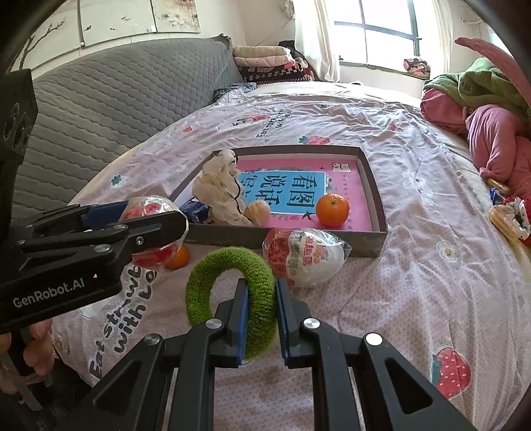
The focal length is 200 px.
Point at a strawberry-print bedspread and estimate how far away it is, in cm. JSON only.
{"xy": [421, 277], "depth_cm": 17.1}
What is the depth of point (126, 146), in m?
0.667
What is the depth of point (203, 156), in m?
0.447
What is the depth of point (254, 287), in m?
0.109
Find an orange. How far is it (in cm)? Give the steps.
Position in the image: (332, 208)
Edge pixels: (315, 210), (349, 210)
Apparent span = 349 - 315 = 34 px
Actual span ≈ 3.9 cm
Distance from the camera = focal length · actual span / apparent span = 200 · 3.9 / 34 = 22.9 cm
